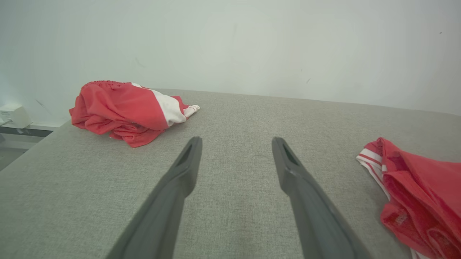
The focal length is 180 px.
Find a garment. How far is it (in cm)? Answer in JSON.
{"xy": [122, 109], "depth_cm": 24.0}
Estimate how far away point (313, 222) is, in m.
0.06
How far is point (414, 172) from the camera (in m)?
0.18
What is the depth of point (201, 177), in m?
0.22
